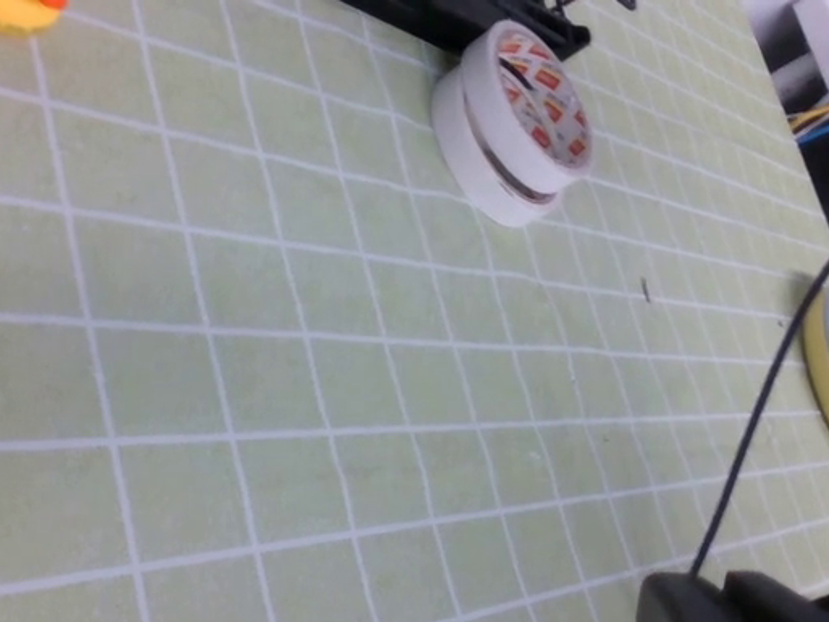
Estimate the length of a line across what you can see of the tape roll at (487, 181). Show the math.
Physical size ~ 8.2 cm
Opposite edges: (433, 98), (532, 219)
Apparent size = sqrt((532 - 433)**2 + (219 - 98)**2) = 156 px
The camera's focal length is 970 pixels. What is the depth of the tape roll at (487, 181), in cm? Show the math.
Depth = focal length * physical size / apparent size = 970 * 8.2 / 156 = 51.0 cm
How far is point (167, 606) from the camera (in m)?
0.294
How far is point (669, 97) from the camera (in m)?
0.787
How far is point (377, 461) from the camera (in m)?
0.383
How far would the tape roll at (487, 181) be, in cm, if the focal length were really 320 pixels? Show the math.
Depth = focal length * physical size / apparent size = 320 * 8.2 / 156 = 16.8 cm
